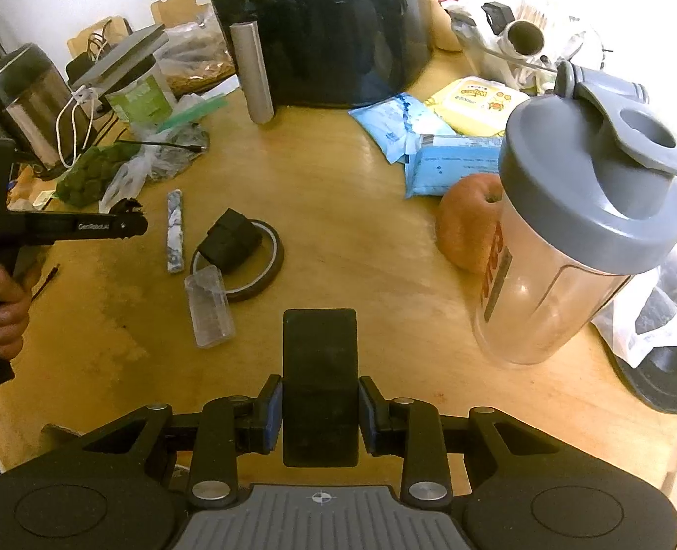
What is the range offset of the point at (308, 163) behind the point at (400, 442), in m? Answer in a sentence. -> Along the depth axis, the point at (308, 163) lies beyond the point at (400, 442) by 0.303 m.
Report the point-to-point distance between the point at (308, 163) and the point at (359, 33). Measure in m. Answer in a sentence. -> The direct distance between the point at (308, 163) and the point at (359, 33) works out to 0.165 m.
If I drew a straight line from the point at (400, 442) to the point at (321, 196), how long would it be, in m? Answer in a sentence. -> The straight-line distance between the point at (400, 442) and the point at (321, 196) is 0.300 m.
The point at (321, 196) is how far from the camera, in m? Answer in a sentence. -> Looking through the camera, the point at (321, 196) is about 0.361 m away.
